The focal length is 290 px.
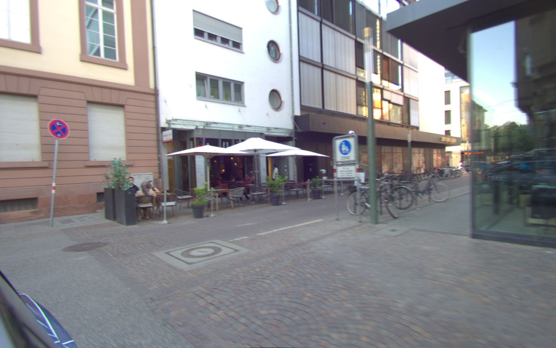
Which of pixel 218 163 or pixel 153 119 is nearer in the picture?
pixel 153 119

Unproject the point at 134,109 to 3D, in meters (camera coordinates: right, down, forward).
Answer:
(-5.68, -2.51, 11.79)

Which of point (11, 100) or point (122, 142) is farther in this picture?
point (122, 142)

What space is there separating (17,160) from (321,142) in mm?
15842

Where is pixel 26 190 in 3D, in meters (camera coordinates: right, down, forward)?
(-8.10, 0.54, 9.46)

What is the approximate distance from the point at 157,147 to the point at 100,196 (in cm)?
282

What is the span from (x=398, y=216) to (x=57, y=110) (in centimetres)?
1153

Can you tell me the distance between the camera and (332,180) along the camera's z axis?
17.5 metres

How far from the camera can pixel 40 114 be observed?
974 cm

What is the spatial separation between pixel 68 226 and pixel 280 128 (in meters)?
11.9

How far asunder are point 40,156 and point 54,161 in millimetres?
395

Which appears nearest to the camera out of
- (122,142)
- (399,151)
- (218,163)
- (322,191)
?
(122,142)

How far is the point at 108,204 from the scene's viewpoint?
9.19 metres

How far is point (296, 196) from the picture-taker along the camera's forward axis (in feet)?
51.5

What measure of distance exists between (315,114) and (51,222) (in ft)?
52.5

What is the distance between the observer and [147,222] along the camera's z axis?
8.97 metres

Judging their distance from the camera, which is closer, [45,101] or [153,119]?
[45,101]

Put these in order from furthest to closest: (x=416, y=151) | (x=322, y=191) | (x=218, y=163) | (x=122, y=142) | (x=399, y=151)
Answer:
1. (x=416, y=151)
2. (x=399, y=151)
3. (x=218, y=163)
4. (x=322, y=191)
5. (x=122, y=142)

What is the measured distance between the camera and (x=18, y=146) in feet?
31.3

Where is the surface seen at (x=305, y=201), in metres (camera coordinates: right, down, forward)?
(1.48, 1.26, 13.36)

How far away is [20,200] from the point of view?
942 cm

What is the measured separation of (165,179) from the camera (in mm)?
12684

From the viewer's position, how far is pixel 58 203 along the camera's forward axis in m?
10.0
